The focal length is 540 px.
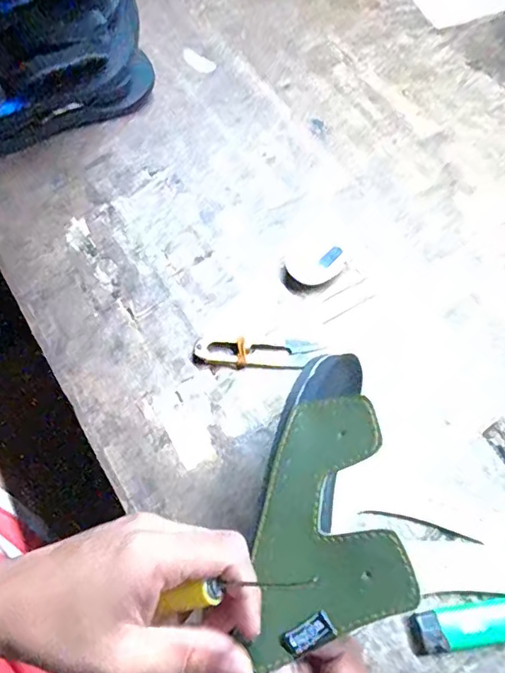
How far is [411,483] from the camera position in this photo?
0.381 metres

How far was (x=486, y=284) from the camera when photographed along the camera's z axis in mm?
472

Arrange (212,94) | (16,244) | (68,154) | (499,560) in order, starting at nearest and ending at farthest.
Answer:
(499,560) < (16,244) < (68,154) < (212,94)

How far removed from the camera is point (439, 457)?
1.301 ft

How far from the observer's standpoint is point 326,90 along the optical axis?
1.820 ft

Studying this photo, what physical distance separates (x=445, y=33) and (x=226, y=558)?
57.9 cm

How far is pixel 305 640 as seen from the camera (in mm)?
254

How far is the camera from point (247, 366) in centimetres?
41.3

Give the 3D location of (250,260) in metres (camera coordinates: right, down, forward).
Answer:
(-0.004, -0.062, 0.463)

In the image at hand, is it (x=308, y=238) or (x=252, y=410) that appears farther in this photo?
(x=308, y=238)

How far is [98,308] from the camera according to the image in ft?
1.403

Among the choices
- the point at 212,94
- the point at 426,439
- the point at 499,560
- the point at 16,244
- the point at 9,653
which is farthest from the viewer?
the point at 212,94

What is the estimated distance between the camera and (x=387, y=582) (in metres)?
0.247

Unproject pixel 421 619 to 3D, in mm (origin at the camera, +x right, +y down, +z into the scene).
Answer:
(103, 176, 341)

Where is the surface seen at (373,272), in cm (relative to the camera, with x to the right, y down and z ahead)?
(9.6, -5.1, 46.5)

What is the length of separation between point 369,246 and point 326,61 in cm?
22.2

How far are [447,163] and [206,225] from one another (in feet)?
0.741

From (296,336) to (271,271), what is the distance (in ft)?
0.207

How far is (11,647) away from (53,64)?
0.413 meters

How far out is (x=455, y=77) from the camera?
22.64 inches

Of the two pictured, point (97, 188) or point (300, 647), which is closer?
point (300, 647)

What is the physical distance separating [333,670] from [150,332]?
0.260 meters
